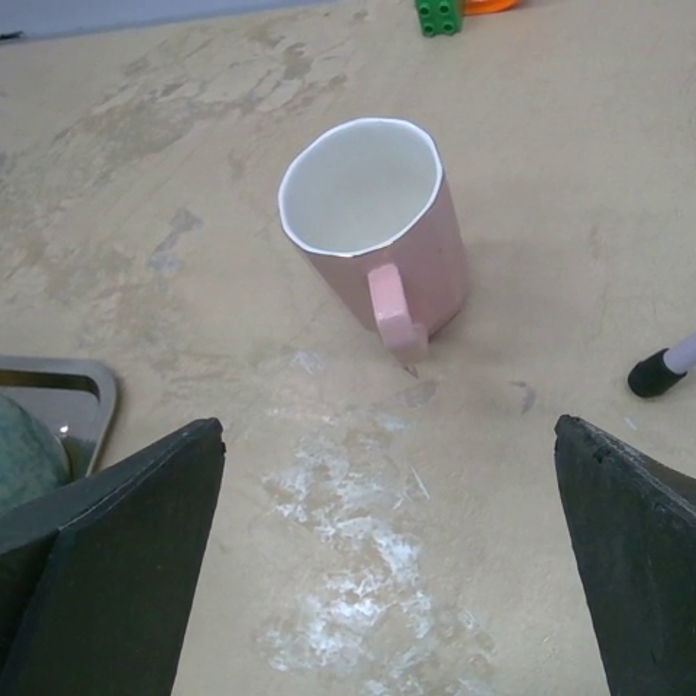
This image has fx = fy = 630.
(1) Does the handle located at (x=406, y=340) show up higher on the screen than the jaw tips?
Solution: Yes
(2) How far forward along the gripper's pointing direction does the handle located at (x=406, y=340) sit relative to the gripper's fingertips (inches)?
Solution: About 4.5 inches
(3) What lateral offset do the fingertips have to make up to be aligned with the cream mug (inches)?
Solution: 0.5 inches to the left
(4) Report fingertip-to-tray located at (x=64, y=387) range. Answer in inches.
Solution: About 14.5 inches
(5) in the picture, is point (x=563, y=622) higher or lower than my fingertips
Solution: Lower
